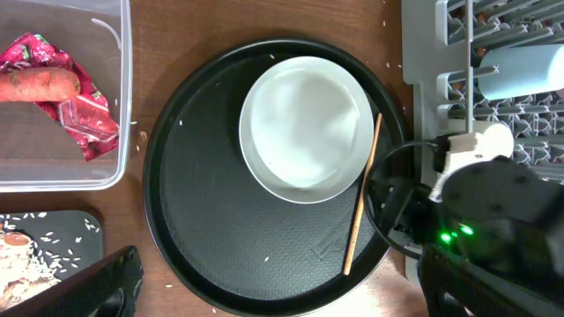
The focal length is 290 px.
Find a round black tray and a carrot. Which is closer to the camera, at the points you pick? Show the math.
Round black tray: pixel (251, 246), depth ≈ 37.0 cm
Carrot: pixel (46, 84), depth ≈ 26.4 cm
Compare the depths: 26.4 < 37.0
Closer to the camera: carrot
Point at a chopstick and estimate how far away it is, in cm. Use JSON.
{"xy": [379, 120], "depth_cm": 41.4}
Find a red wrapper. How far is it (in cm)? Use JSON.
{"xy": [81, 114], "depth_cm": 29.2}
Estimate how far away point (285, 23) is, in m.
0.368
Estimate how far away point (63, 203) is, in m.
0.301
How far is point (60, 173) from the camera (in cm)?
29.3
